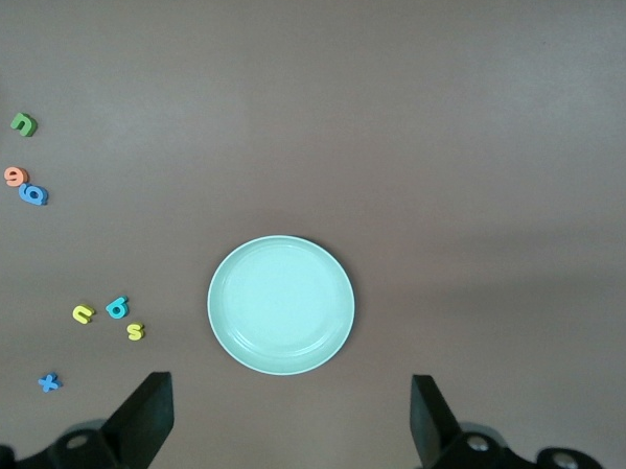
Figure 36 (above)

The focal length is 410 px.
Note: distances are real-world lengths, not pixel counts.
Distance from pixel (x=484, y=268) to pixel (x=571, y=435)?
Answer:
11.6 inches
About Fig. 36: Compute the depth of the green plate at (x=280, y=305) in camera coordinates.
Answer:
22.3 inches
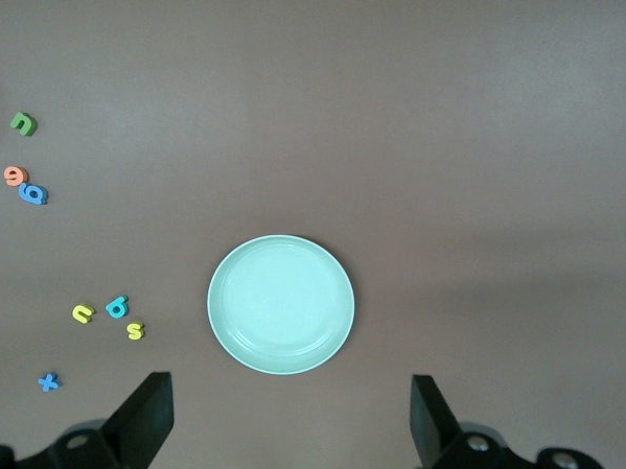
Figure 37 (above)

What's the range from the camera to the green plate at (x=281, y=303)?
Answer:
22.3 inches
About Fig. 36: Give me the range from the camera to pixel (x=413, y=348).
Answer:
22.6 inches
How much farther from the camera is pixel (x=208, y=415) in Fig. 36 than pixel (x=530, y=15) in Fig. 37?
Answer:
4.9 inches
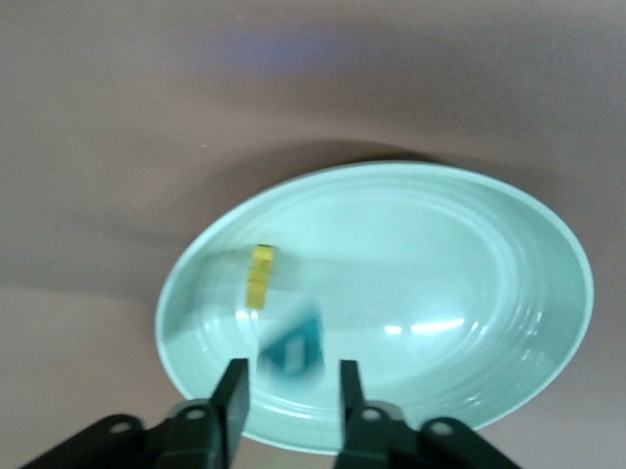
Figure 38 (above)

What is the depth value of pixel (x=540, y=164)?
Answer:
6.4 inches
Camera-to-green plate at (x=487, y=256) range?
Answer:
7.1 inches
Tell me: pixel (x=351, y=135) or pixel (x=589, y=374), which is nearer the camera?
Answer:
pixel (x=351, y=135)
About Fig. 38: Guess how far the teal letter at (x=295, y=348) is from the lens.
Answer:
8.4 inches
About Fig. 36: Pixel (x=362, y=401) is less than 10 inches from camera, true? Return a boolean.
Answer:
false
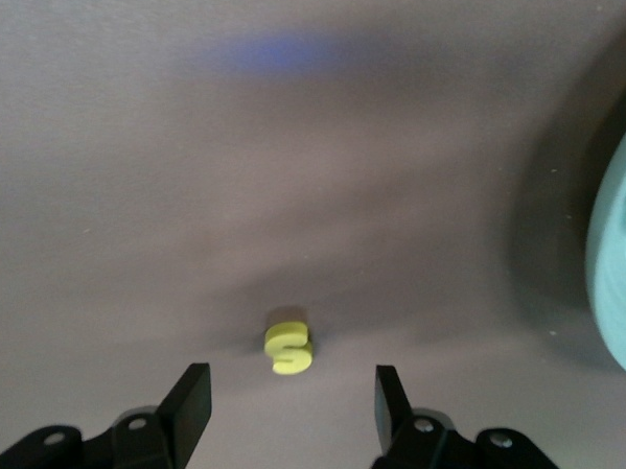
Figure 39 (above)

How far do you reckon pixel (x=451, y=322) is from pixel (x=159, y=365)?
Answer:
5.5 inches
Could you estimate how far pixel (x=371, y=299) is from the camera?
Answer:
7.1 inches
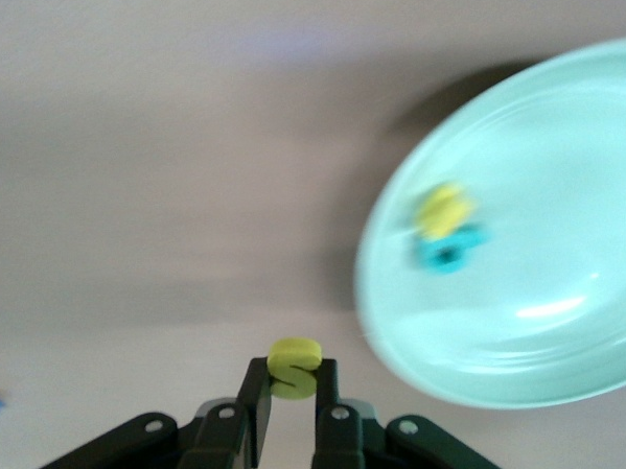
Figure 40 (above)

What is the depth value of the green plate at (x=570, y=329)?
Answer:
9.2 inches
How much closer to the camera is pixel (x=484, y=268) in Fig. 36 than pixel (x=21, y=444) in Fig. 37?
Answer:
3.5 inches
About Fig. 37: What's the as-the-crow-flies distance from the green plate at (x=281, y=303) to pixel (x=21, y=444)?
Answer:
18.8 inches
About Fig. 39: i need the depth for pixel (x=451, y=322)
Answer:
7.3 inches
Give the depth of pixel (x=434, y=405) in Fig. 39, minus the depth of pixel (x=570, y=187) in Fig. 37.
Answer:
-12.2 inches
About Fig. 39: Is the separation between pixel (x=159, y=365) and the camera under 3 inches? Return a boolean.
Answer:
false
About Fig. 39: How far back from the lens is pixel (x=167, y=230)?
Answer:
6.3 inches
